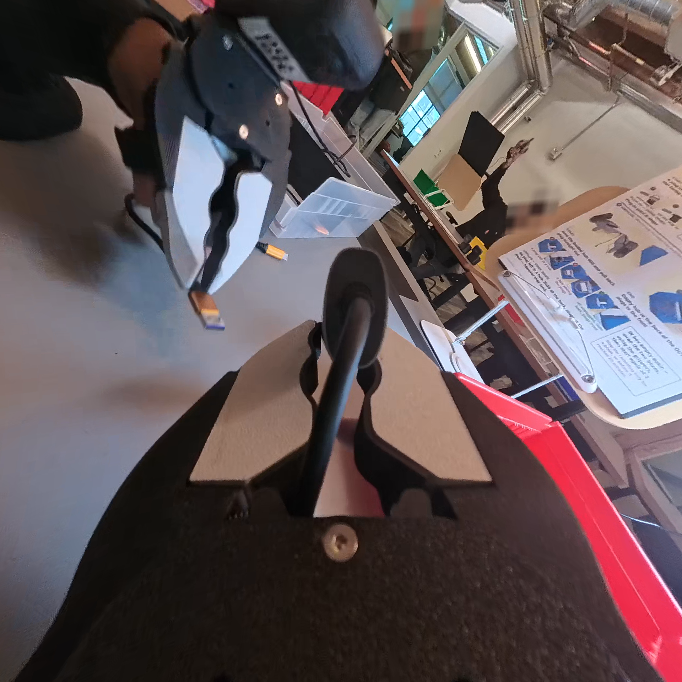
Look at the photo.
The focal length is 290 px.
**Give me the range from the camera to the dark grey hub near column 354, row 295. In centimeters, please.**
7 centimetres.

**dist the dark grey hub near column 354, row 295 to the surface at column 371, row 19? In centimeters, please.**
15 centimetres.

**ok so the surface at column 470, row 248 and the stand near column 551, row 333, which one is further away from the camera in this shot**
The surface at column 470, row 248.

